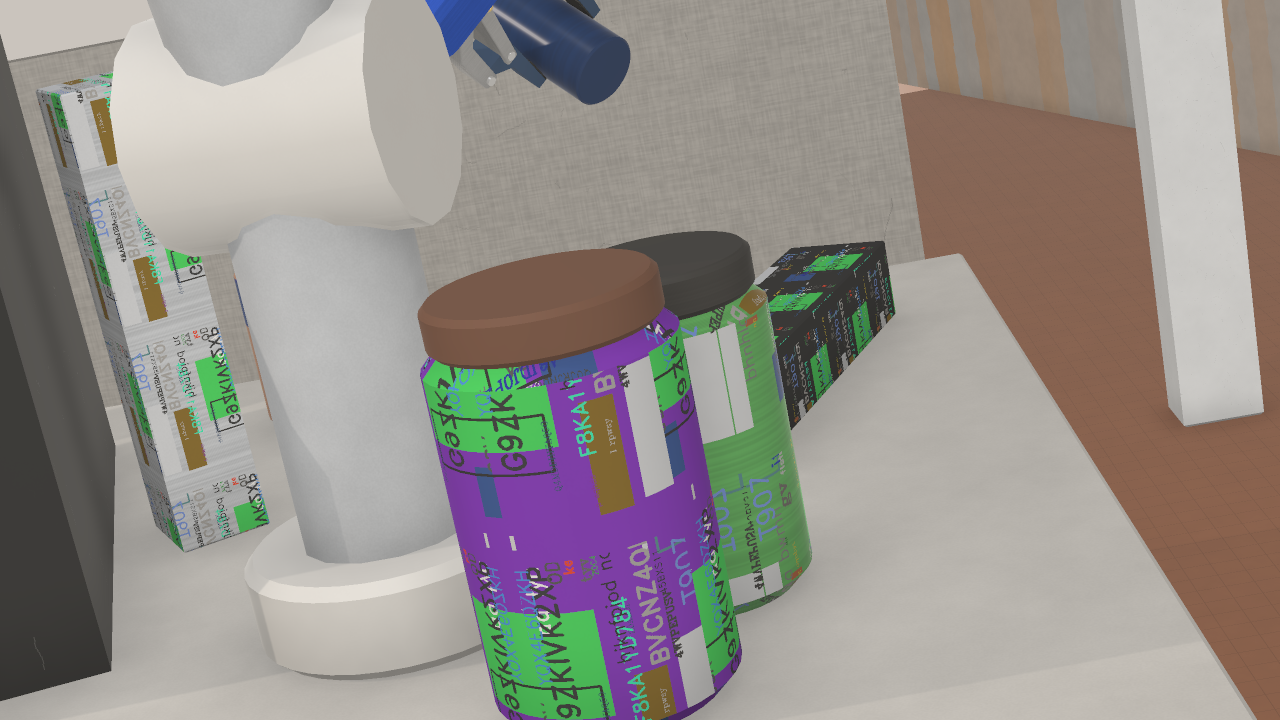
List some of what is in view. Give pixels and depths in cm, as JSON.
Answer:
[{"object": "cylinder", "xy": [566, 46], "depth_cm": 93.9}, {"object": "box", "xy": [154, 334], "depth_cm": 81.1}]

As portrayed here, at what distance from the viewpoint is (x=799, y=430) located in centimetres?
83.6

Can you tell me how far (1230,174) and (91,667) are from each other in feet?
6.854

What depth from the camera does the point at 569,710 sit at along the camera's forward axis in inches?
23.37

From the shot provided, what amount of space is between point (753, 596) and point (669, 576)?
0.083m

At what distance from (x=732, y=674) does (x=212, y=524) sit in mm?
307

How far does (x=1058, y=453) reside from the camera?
0.755m

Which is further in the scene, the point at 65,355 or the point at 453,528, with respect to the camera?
the point at 65,355

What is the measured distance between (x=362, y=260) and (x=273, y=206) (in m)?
0.034

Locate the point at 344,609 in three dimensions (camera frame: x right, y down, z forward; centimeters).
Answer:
(-9.9, 8.4, 66.5)

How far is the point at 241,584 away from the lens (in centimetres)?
78.6

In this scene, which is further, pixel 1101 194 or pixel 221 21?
pixel 1101 194

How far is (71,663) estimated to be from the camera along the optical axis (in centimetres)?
72.2

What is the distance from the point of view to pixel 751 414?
65.2cm

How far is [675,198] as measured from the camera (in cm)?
137.2

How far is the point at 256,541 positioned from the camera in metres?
0.831

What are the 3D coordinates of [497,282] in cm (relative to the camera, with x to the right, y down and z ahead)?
(-4.3, -2.4, 60.4)

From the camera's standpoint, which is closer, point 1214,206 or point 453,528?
point 453,528
